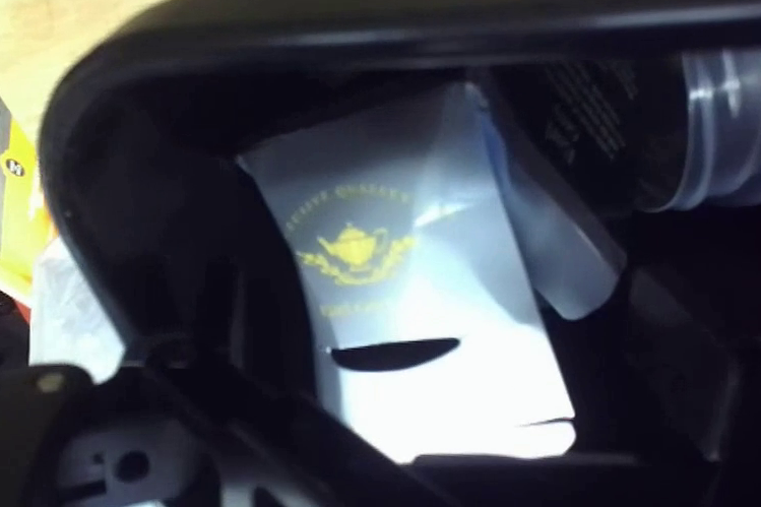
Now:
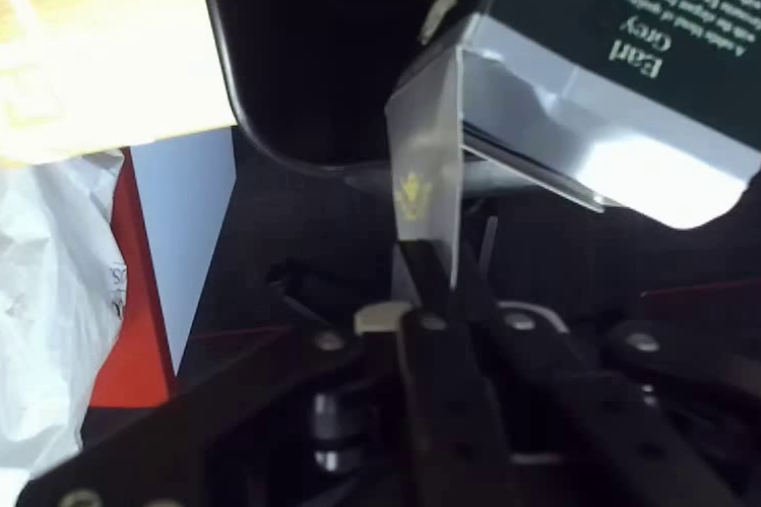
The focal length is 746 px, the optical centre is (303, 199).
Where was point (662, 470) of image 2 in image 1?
on the gripper
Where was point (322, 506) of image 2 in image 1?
on the gripper
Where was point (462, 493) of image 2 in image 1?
on the gripper
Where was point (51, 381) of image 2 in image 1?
hidden
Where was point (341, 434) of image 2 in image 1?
on the gripper
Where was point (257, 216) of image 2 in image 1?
hidden
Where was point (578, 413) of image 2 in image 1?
on the gripper
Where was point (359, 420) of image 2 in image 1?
on the gripper
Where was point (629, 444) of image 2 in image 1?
on the gripper
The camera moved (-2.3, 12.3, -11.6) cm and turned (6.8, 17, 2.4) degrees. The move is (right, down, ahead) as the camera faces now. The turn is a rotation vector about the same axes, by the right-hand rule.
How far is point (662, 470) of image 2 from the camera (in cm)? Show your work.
Same point in image 1: it moves with the camera, so can't triangulate
Depth by eye ≈ 8.4 cm
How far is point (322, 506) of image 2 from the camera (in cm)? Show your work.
Same point in image 1: it moves with the camera, so can't triangulate
Depth by eye ≈ 11.7 cm
